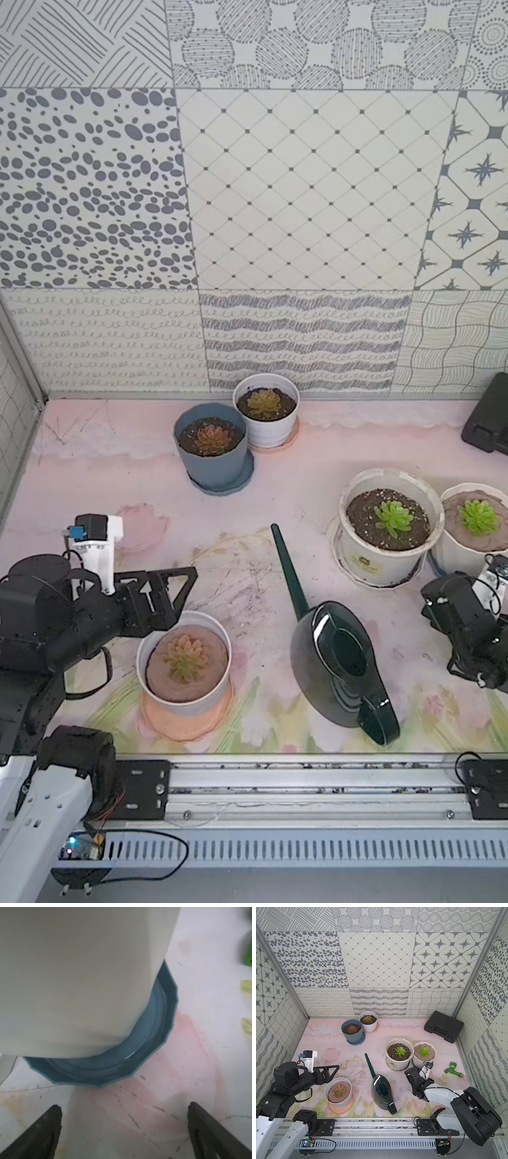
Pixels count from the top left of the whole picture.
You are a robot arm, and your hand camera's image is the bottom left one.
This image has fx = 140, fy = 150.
> How far should you strafe to line up with the blue saucer located at x=163, y=1029? (Unit: mm)
Right 33mm.
> How far does the hand have to reach forward to get level with the blue saucer located at x=163, y=1029? (Unit: mm)
43mm.
> Using the camera on the wrist, should the hand be nudged up or down to point right at the blue saucer located at x=163, y=1029?
Up.
